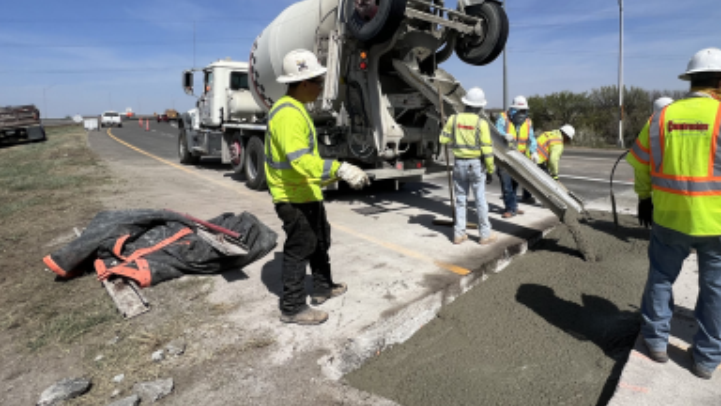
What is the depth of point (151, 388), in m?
2.34
